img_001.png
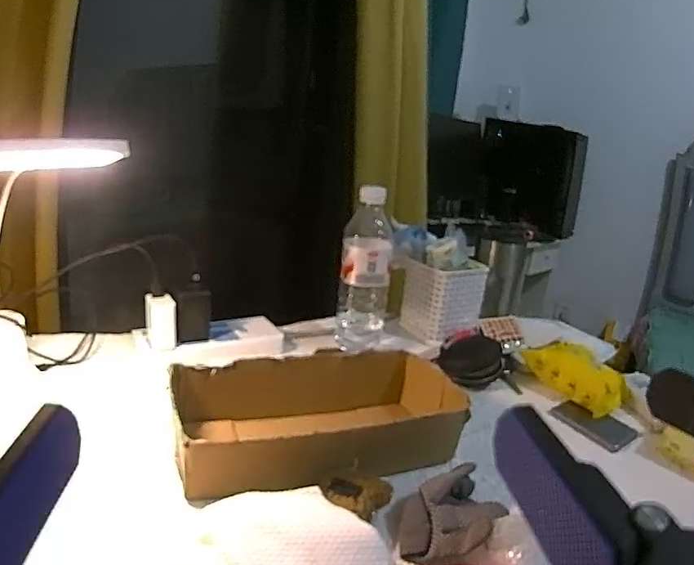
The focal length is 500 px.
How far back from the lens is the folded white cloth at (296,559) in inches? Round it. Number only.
11
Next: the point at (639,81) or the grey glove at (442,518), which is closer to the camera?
grey glove at (442,518)
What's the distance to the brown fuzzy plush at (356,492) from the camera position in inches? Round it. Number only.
15
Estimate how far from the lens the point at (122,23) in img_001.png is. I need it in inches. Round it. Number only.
32
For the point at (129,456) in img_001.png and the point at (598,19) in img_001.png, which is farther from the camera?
point at (598,19) in img_001.png
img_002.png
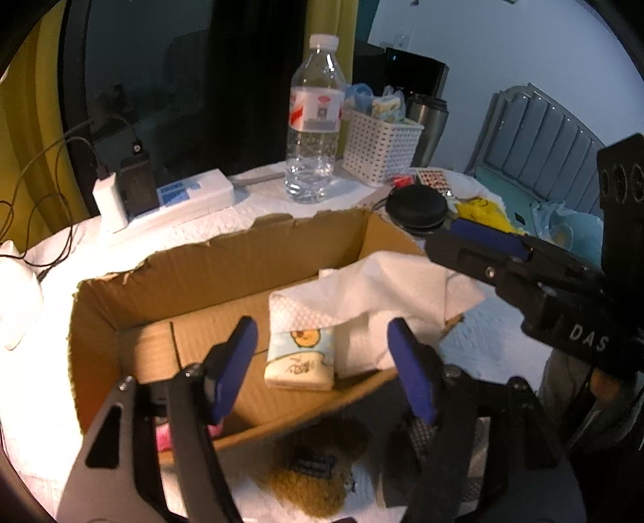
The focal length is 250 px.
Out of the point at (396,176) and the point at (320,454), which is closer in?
point at (320,454)
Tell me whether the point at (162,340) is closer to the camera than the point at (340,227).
yes
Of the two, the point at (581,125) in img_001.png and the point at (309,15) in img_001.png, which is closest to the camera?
point at (309,15) in img_001.png
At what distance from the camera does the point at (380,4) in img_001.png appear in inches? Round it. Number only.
44
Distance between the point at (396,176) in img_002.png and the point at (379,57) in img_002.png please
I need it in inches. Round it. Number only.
57
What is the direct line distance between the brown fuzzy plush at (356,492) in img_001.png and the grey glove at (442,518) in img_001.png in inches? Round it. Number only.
3
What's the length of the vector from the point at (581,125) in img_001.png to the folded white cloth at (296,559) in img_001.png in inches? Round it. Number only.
90
